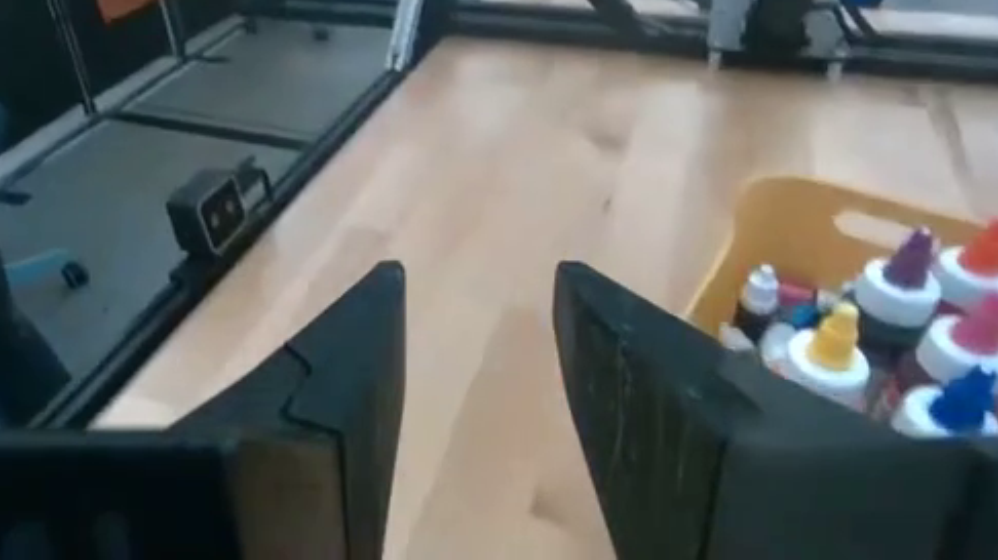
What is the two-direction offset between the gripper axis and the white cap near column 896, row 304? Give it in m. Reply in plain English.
In the gripper's frame, pointing the fingers straight at the white cap near column 896, row 304 calls for a shift of 0.188 metres right and 0.082 metres down.
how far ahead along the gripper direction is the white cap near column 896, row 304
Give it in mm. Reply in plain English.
Along where the gripper points, the separation between its tips and the white cap near column 896, row 304 is 142 millimetres.
